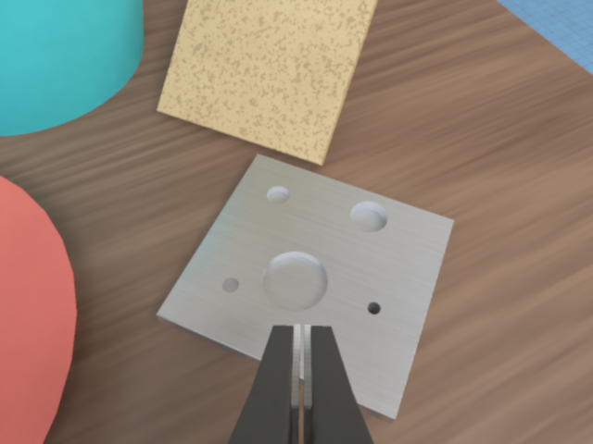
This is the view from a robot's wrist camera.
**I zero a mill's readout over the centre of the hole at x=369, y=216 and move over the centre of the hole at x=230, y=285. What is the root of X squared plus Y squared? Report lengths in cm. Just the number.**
6.5

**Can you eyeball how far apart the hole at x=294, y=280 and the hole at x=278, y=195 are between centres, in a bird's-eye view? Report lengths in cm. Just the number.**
4.2

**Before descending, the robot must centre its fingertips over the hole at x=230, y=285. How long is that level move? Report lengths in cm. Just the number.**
4.4

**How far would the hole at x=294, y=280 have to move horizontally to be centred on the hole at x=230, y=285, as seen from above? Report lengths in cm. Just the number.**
2.5

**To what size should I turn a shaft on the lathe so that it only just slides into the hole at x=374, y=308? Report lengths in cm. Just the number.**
0.5

